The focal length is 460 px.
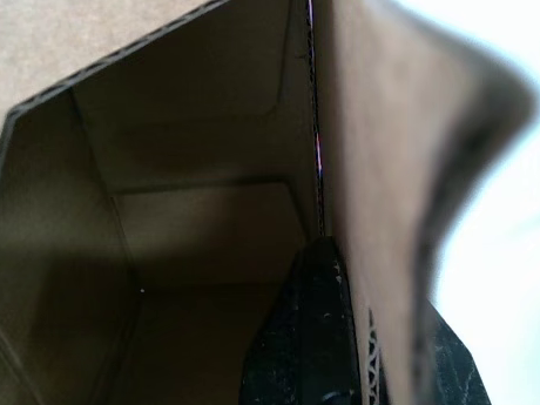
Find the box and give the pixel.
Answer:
[179,240]

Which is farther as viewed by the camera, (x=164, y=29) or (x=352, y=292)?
(x=352, y=292)

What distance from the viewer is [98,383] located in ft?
0.402

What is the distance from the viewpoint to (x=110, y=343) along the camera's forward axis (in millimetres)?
129

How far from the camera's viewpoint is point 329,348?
6.3cm

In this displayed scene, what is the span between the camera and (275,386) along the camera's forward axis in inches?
2.36

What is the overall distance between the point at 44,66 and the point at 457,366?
0.212ft

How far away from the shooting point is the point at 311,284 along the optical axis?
74 mm

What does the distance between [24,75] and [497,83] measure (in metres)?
0.111

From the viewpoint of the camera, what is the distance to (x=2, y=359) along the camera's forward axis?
0.095 meters

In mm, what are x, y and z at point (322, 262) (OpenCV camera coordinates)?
(9, 10, 80)

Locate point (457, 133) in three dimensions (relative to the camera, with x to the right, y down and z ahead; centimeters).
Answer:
(3.2, -1.2, 7.9)

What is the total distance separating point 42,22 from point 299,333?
51mm

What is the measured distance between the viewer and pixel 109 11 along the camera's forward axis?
54mm

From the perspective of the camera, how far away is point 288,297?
7.2 centimetres

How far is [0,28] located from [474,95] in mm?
88
